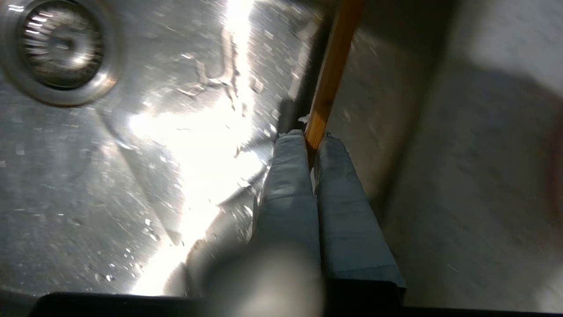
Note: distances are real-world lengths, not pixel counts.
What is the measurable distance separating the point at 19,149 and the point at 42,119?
0.120 ft

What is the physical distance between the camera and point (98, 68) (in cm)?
28.1

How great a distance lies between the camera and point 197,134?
30.7 centimetres

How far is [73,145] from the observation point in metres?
0.291

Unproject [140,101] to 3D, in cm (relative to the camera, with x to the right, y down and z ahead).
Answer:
(-14.8, -6.1, 29.3)

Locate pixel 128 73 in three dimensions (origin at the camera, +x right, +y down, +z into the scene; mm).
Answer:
(-157, -88, 286)

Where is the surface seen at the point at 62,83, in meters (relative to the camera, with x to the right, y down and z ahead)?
(-0.219, -0.077, 0.279)

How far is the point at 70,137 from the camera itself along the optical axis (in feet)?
0.951

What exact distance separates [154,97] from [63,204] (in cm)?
14.7

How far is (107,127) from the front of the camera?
11.57 inches

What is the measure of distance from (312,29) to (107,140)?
24.3cm

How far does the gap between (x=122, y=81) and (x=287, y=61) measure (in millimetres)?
171

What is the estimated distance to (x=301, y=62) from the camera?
298mm

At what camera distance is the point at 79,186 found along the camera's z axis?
29.2cm

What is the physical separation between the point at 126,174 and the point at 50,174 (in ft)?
0.241

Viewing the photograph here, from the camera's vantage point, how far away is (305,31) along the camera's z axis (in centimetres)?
29.3

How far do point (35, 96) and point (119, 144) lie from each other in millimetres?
91

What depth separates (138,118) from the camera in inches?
11.63
